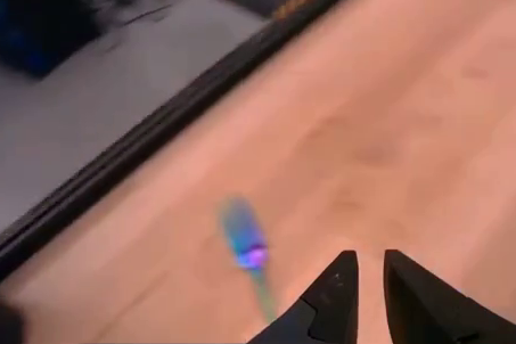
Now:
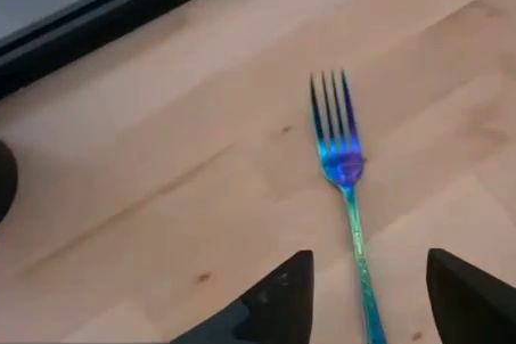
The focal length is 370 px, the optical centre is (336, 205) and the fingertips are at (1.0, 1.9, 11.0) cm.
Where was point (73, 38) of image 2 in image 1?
[53, 221]
